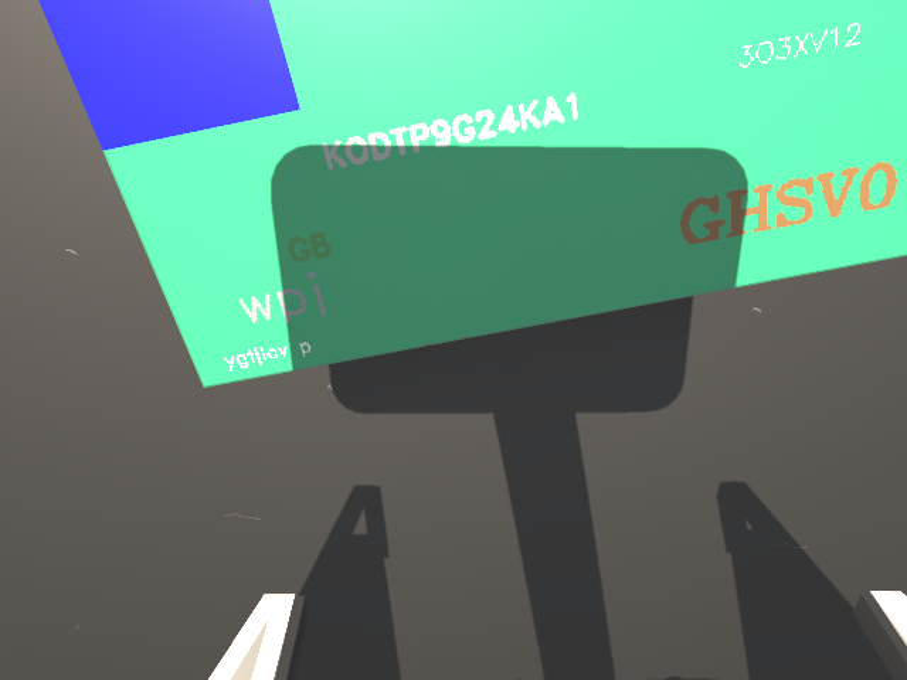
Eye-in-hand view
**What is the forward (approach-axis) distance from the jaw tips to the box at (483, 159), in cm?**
4.3cm

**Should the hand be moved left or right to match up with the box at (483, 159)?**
left

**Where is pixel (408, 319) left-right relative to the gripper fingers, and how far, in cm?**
left 2.7cm

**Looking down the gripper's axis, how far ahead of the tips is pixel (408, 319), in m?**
0.042m

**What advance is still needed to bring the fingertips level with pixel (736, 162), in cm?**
4.4cm

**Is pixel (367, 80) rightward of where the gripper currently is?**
no

